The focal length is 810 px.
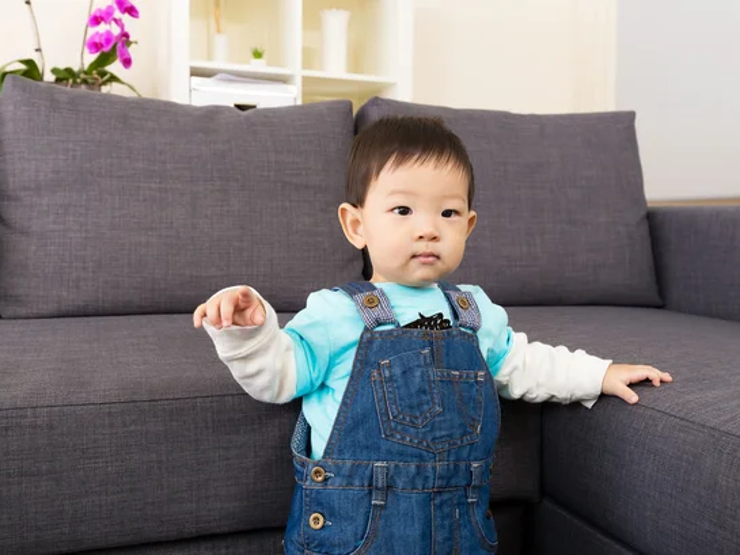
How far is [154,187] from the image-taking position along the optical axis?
155 cm

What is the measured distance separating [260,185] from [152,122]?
243 millimetres

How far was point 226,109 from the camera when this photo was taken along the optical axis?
170cm

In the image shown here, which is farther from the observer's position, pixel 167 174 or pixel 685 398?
pixel 167 174

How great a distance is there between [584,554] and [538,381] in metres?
0.25

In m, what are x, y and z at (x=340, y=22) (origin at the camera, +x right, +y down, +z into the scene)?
(-0.11, -0.95, 2.99)

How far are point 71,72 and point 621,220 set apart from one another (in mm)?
1713

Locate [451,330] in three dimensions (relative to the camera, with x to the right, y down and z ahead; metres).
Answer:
(0.10, 0.06, 0.97)

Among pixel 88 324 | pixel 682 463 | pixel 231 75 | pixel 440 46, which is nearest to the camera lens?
pixel 682 463

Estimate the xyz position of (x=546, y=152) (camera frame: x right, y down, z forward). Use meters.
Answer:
(0.40, -0.29, 1.84)

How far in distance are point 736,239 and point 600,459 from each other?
2.89 feet

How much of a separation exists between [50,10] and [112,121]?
1.53m

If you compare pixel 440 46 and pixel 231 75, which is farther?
pixel 440 46

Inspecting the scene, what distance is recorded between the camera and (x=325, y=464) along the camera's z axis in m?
0.92

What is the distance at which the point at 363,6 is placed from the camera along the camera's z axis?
127 inches

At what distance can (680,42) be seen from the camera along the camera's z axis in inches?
112

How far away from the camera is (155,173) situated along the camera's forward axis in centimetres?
156

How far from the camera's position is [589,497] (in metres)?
1.08

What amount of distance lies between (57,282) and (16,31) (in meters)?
1.68

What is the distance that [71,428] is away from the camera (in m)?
0.97

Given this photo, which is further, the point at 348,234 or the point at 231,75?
the point at 231,75

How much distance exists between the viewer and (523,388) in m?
1.09

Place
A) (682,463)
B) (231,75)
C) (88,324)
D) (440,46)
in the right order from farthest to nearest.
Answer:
1. (440,46)
2. (231,75)
3. (88,324)
4. (682,463)
